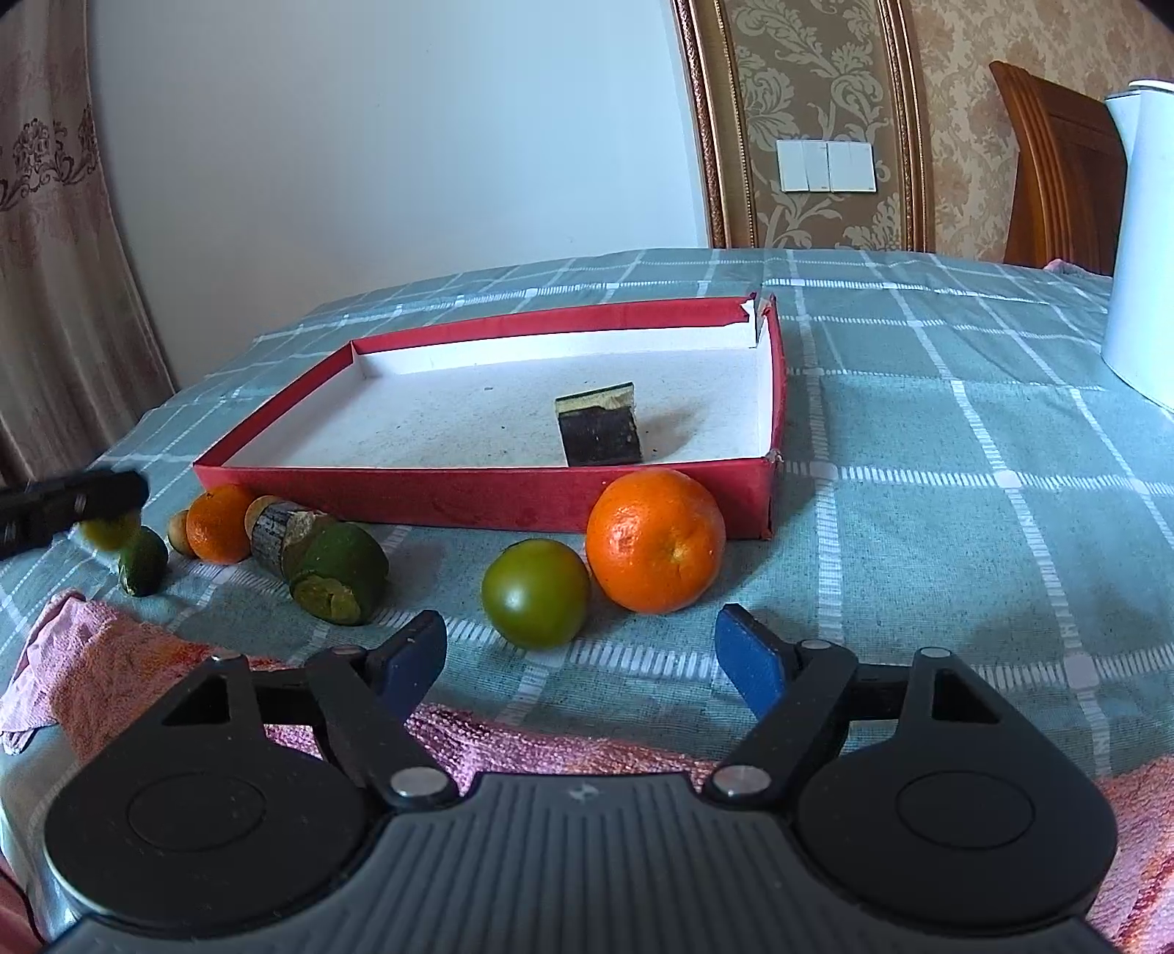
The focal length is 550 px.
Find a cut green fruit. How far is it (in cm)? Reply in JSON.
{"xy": [338, 573], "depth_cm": 18.1}
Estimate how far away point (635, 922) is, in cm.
3.6
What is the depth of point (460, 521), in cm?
22.9
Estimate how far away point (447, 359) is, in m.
0.395
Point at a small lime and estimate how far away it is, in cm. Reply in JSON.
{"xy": [144, 562], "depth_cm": 22.0}
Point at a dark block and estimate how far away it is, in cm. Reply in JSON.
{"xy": [599, 426], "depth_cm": 23.2}
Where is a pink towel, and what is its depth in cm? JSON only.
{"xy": [147, 661], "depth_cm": 16.2}
